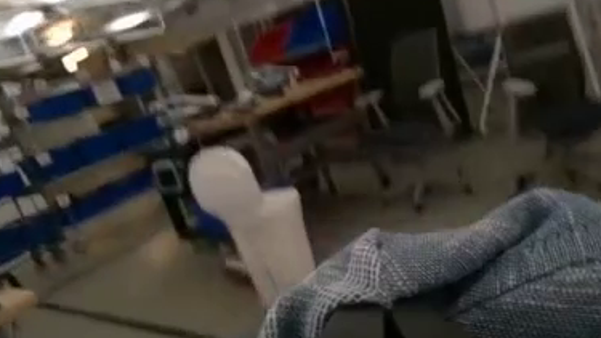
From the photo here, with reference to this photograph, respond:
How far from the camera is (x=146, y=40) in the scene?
16.227ft

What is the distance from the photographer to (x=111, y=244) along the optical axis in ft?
15.298

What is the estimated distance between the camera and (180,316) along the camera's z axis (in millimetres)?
3169

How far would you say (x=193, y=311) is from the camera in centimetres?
316.1

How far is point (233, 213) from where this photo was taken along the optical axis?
88.01 inches

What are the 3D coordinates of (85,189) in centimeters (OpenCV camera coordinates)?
(-147.2, 15.2, 370.8)

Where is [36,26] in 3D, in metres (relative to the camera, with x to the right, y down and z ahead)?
(-2.296, -1.231, 4.853)

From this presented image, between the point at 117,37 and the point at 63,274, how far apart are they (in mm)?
2160

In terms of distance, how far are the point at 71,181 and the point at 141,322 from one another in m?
1.137

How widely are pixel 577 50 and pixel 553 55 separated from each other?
0.479ft

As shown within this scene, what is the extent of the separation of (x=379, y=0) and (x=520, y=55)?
3.330ft

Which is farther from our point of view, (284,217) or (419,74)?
(419,74)

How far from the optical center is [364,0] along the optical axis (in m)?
3.611

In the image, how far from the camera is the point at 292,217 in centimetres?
231.1

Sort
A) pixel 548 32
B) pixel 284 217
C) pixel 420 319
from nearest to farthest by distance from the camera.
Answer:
pixel 420 319, pixel 284 217, pixel 548 32

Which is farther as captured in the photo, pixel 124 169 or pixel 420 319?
pixel 124 169

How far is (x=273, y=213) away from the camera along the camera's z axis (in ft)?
7.427

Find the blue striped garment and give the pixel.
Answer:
[582,301]
